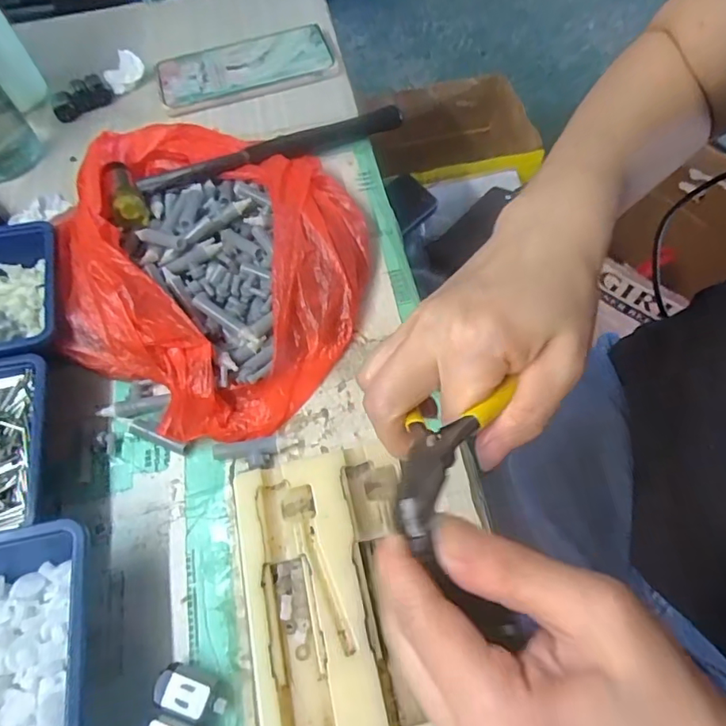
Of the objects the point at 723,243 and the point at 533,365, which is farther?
the point at 723,243

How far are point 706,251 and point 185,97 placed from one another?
0.811 metres

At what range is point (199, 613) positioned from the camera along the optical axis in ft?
0.876

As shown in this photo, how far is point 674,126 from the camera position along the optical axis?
0.946 ft

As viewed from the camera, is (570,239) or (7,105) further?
(7,105)

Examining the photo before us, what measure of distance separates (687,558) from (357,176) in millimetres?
346

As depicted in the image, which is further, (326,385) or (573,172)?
(326,385)

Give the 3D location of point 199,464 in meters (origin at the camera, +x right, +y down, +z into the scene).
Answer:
(-0.096, 0.059, 0.305)

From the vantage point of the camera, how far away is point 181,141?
409mm

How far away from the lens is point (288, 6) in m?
0.539

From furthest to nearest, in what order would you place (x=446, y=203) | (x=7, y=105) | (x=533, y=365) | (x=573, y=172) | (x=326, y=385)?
(x=446, y=203) > (x=7, y=105) > (x=326, y=385) > (x=573, y=172) > (x=533, y=365)

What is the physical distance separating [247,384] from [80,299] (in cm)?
11.7

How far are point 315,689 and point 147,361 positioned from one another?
7.82 inches

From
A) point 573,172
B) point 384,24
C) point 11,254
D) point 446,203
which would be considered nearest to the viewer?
point 573,172

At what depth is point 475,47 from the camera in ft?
5.421

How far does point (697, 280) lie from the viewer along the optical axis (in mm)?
862

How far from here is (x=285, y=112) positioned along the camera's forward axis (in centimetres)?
49.5

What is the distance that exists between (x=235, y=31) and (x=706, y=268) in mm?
782

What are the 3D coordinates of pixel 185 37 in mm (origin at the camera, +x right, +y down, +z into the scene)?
(-190, -347, 553)

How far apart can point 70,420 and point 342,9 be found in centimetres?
182.9

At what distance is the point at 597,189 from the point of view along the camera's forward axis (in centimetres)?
23.7

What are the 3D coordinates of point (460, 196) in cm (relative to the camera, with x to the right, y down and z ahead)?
(14.6, -25.0, 78.1)

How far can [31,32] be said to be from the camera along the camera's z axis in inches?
21.18
